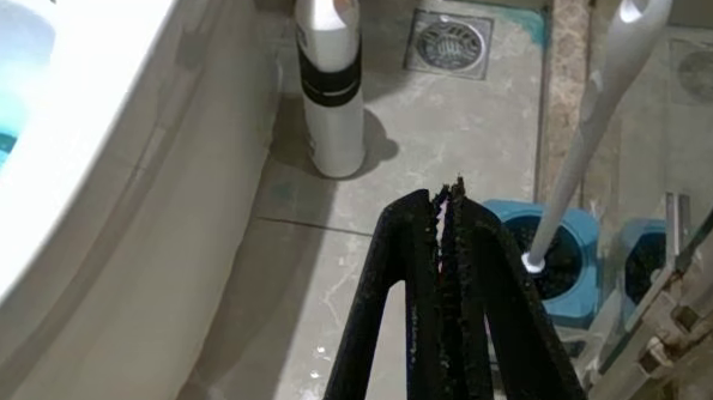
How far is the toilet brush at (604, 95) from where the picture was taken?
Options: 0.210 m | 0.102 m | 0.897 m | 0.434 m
0.434 m

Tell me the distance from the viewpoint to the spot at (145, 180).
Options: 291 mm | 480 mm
480 mm

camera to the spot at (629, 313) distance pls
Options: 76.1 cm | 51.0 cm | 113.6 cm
51.0 cm

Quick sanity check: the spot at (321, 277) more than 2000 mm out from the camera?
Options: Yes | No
No

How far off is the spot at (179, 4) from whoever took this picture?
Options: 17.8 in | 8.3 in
17.8 in

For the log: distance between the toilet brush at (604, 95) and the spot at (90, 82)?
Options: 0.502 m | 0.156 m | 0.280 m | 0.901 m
0.280 m

